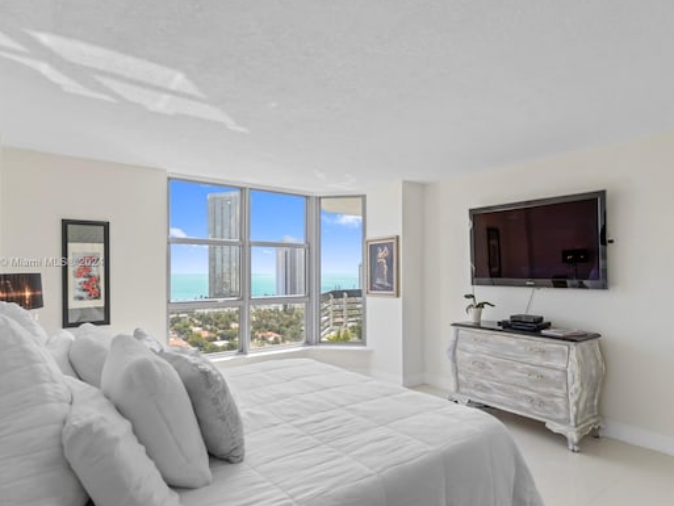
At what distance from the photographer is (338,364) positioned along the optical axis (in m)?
5.41

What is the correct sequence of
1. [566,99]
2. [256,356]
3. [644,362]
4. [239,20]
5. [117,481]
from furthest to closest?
[256,356], [644,362], [566,99], [239,20], [117,481]

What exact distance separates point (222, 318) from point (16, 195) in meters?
2.25

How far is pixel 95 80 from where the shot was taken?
242 cm

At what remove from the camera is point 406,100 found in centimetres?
264

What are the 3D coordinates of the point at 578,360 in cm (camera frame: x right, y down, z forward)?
(183, 82, 321)

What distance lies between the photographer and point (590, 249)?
11.5 feet

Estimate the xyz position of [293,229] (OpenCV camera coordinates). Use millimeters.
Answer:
(-546, -299, 5625)

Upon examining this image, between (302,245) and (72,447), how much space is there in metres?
4.58

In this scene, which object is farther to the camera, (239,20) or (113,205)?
(113,205)

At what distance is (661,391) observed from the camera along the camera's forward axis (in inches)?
124

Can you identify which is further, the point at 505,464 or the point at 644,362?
the point at 644,362

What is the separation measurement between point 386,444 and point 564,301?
281 cm

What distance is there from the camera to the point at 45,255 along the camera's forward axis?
12.5 feet

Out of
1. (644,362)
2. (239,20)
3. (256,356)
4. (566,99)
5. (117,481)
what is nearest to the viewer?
(117,481)

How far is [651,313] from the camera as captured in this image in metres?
3.24

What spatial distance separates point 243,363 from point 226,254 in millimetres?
1265

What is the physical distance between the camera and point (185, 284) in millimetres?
4845

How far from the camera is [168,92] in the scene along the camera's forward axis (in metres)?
2.56

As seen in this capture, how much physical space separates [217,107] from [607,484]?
11.2 feet

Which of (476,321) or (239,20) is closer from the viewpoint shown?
(239,20)

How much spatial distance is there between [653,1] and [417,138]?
1844 mm

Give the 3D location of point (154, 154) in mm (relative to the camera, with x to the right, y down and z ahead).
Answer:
(-1575, -851, 3880)
